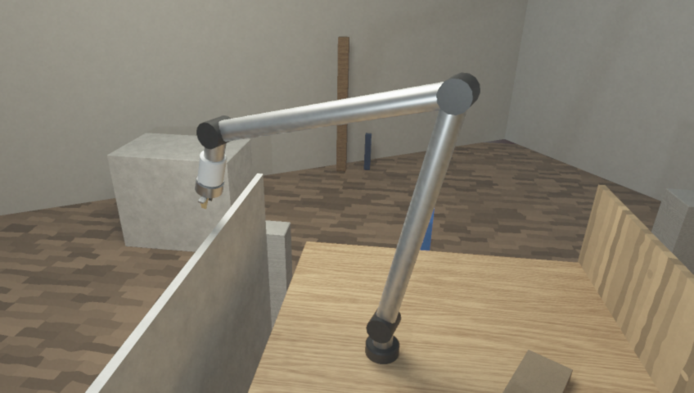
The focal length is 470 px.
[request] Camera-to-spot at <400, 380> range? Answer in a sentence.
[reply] The depth is 42.9 in.
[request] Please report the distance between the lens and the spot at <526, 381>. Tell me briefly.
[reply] 41.5 in or so.
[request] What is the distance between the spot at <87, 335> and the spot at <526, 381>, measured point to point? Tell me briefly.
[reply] 81.4 in or so.
